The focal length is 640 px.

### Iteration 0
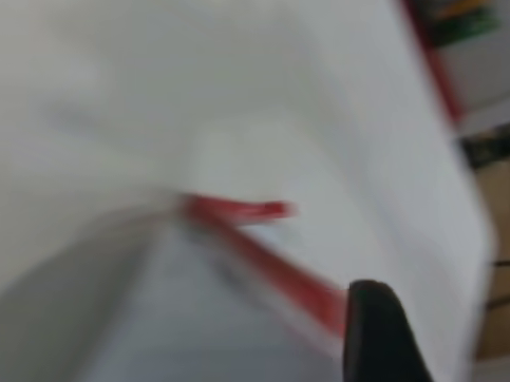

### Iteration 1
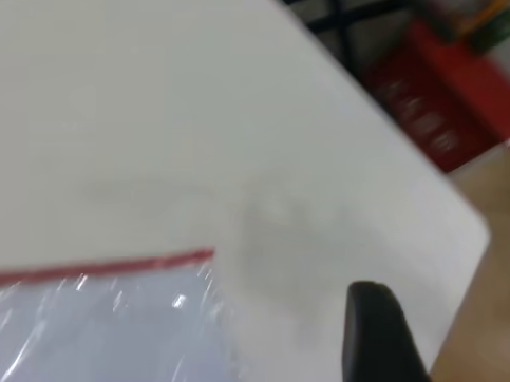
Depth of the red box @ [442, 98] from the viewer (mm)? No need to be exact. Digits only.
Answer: 1717
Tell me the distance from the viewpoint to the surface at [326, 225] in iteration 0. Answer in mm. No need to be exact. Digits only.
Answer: 477
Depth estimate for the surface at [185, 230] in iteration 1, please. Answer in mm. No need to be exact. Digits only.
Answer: 644
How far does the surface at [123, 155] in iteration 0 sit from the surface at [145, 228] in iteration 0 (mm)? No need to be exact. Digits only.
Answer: 39
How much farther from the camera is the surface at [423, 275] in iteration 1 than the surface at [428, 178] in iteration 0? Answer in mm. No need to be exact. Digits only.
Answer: 131
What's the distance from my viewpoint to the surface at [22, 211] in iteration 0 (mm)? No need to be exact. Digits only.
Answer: 272
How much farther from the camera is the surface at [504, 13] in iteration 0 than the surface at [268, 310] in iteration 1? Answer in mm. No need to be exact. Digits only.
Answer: 829
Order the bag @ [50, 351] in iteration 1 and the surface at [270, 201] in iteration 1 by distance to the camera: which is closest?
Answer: bag @ [50, 351] in iteration 1
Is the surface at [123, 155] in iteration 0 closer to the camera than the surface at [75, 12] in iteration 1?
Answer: yes
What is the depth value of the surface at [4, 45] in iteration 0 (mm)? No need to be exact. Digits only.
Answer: 287
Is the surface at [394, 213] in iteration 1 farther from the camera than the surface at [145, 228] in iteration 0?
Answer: yes
